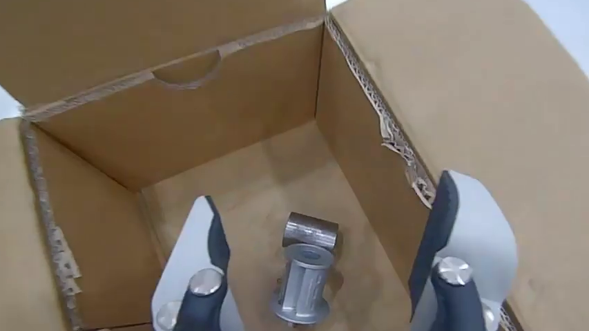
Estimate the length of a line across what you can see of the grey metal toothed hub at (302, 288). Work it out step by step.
Real size ~ 6.4 cm
Edges: (299, 324), (307, 244)
Apparent size = sqrt((307 - 299)**2 + (324 - 244)**2) = 80 px
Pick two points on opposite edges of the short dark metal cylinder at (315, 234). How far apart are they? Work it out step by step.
Real size ~ 5.1 cm
Edges: (285, 228), (338, 239)
Apparent size = sqrt((338 - 285)**2 + (239 - 228)**2) = 54 px
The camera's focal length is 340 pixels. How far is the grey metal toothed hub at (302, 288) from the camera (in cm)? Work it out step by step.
Distance from the camera = focal length * real size / apparent size = 340 * 6.4 / 80 = 27.2 cm
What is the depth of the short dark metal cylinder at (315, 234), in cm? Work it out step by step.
Distance from the camera = focal length * real size / apparent size = 340 * 5.1 / 54 = 32.1 cm
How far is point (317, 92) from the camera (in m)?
0.352
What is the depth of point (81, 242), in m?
0.218
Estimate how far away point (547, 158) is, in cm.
21.4
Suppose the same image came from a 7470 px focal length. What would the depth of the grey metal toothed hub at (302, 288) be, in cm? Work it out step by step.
Distance from the camera = focal length * real size / apparent size = 7470 * 6.4 / 80 = 597.6 cm
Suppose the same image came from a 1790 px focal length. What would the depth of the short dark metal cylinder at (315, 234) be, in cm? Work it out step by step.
Distance from the camera = focal length * real size / apparent size = 1790 * 5.1 / 54 = 169.1 cm
